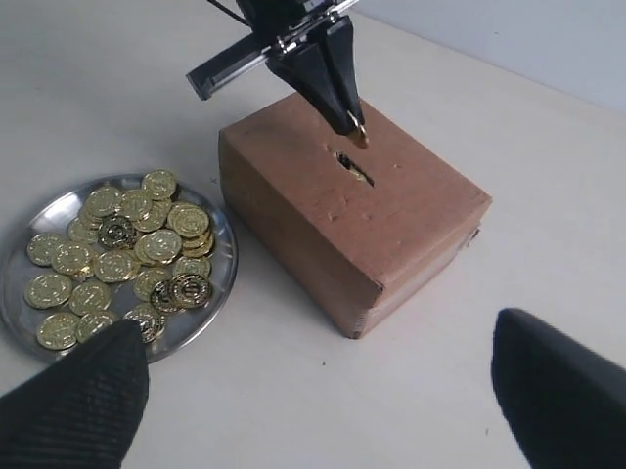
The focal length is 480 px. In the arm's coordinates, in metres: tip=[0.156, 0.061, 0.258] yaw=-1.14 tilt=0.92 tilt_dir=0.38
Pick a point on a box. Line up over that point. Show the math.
Box: pixel (364, 224)
Going straight down, the gripper lands at: (274, 462)
Offset right in the image ≈ 0.057 m
Offset up in the image ≈ 0.152 m
Image right, in the arm's axes = (cos(yaw), sin(yaw)) = (cos(-1.14), sin(-1.14)) = (0.418, -0.909)
Image up, in the arm's axes = (-sin(yaw), cos(yaw)) = (0.909, 0.418)
Move = offset right * image right + offset up * image up = 0.057 * (0.418, -0.909) + 0.152 * (0.909, 0.418) = (0.162, 0.012) m
Goal = tip + move = (0.156, 0.061) + (0.162, 0.012) = (0.318, 0.073) m
Length of the move = sqrt(0.162^2 + 0.012^2) = 0.162 m
Lined up before moving (within 0.02 m)? 0.162 >= 0.02, so no
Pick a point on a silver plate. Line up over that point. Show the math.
Silver plate: pixel (22, 319)
Going straight down, the gripper lands at: (274, 462)
Offset right in the image ≈ -0.213 m
Offset up in the image ≈ 0.104 m
Image right, in the arm's axes = (cos(yaw), sin(yaw)) = (cos(-1.14), sin(-1.14)) = (0.418, -0.909)
Image up, in the arm's axes = (-sin(yaw), cos(yaw)) = (0.909, 0.418)
Move = offset right * image right + offset up * image up = -0.213 * (0.418, -0.909) + 0.104 * (0.909, 0.418) = (0.006, 0.237) m
Goal = tip + move = (0.156, 0.061) + (0.006, 0.237) = (0.162, 0.298) m
Length of the move = sqrt(0.006^2 + 0.237^2) = 0.237 m
Lined up before moving (within 0.02 m)? 0.237 >= 0.02, so no
